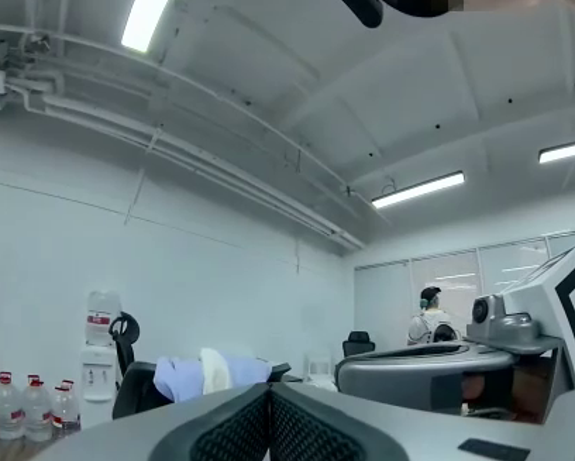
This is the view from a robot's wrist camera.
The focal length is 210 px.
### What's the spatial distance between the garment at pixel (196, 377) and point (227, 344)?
226 centimetres

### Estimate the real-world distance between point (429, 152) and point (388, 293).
222 centimetres

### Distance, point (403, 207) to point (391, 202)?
124 centimetres

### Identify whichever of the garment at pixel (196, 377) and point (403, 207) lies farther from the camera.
Point (403, 207)

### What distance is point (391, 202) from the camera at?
270 centimetres

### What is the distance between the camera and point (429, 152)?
264 centimetres

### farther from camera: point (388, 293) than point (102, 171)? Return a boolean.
True

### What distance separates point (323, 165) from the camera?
241 centimetres

